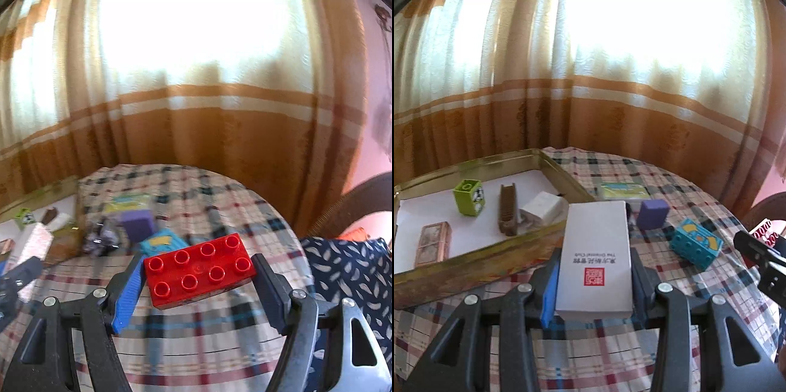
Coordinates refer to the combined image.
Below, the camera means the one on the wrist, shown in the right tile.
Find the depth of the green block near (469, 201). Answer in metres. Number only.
0.203
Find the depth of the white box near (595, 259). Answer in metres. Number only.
0.098
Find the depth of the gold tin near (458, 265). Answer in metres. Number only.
0.119
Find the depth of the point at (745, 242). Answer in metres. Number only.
0.114
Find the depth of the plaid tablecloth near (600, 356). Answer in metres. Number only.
0.110
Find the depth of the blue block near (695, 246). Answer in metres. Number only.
0.191
